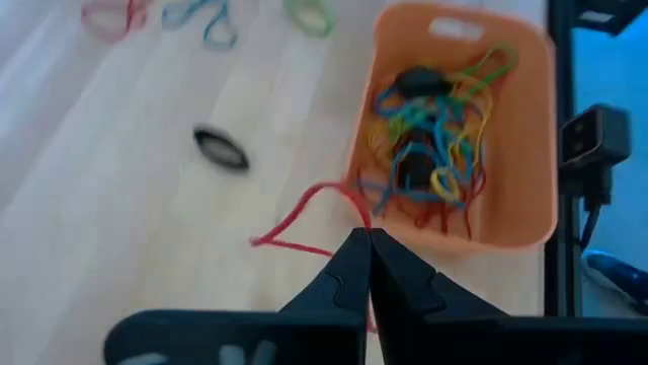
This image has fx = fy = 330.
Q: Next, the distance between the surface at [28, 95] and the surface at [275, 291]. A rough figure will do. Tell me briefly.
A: Measured in 3D, the distance from the surface at [28, 95] to the surface at [275, 291] is 324 mm.
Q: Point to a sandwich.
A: This image doesn't seem to have a sandwich in it.
